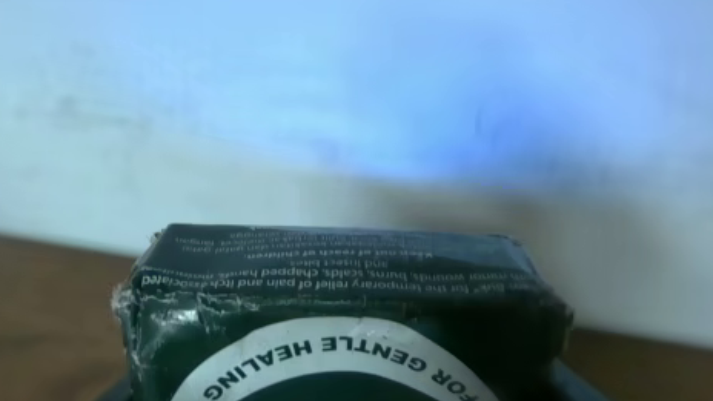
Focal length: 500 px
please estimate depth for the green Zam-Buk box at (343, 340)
6.7 centimetres.
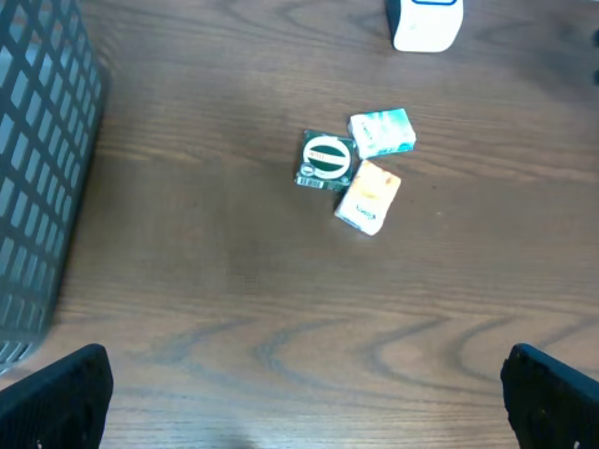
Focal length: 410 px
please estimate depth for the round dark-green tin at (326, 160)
47.8 centimetres.
